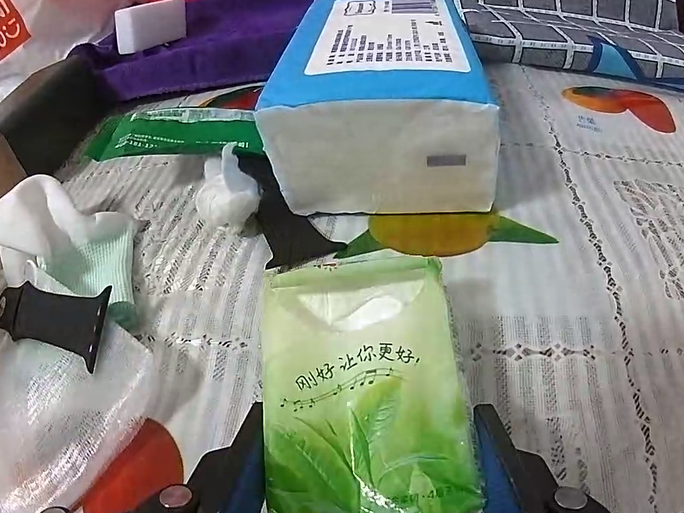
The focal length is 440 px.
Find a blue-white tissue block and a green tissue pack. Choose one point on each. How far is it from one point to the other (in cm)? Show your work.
Blue-white tissue block: pixel (378, 107), depth ≈ 13.9 cm
Green tissue pack: pixel (366, 416), depth ≈ 10.1 cm
Difference in the image plane ≈ 9.4 cm
Depth difference = 13.9 - 10.1 = 3.8 cm
Straight-line distance = √(difference in the image plane² + depth difference²) = √(9.4² + 3.8²) = 10.1 cm
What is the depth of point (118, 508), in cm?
11.4
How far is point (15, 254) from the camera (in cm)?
15.5
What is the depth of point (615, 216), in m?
0.17
